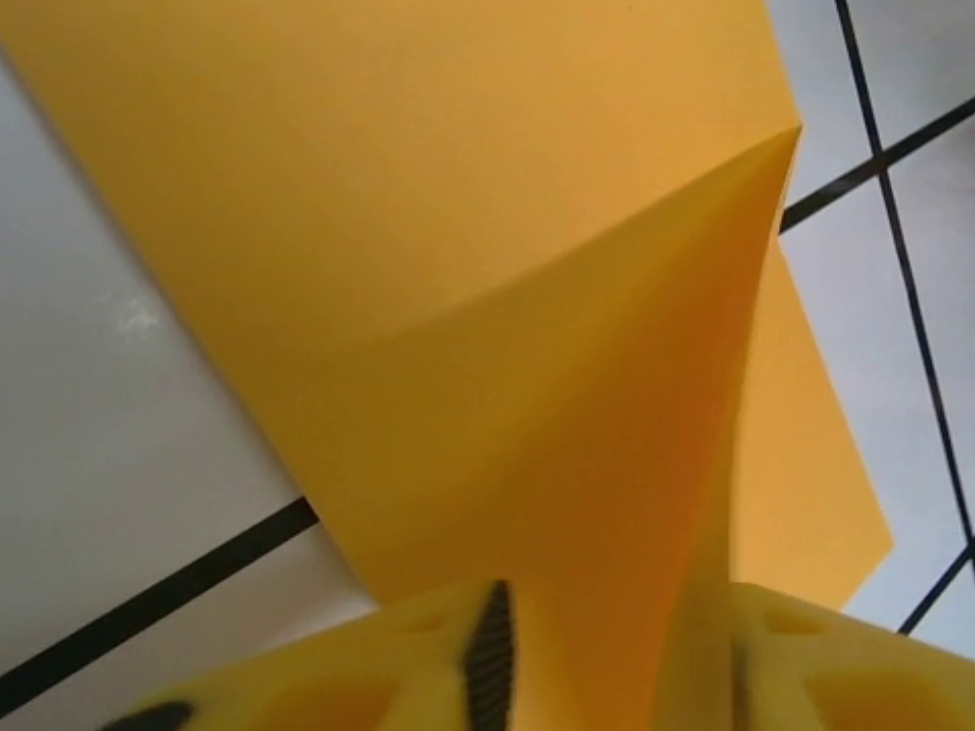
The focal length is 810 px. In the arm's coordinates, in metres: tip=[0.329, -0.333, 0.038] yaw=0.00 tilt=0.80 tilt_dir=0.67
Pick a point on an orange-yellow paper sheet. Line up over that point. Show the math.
Orange-yellow paper sheet: pixel (424, 104)
Where the gripper would land: (495, 568)
Offset right in the picture ≈ -0.010 m
Offset up in the picture ≈ 0.064 m
Picture right, in the arm's axes = (cos(yaw), sin(yaw)) = (cos(0.00), sin(0.00)) = (1.000, 0.000)
Picture up, in the arm's axes = (-sin(yaw), cos(yaw)) = (0.000, 1.000)
Move = offset right × picture right + offset up × picture up = -0.010 × (1.000, 0.000) + 0.064 × (0.000, 1.000) = (-0.010, 0.064) m
Goal = tip + move = (0.329, -0.333) + (-0.010, 0.064) = (0.319, -0.269) m
Length of the move = √((-0.010)² + 0.064²) = 0.065 m
Lined up before moving (within 0.02 m)? 0.065 ≥ 0.02, so no
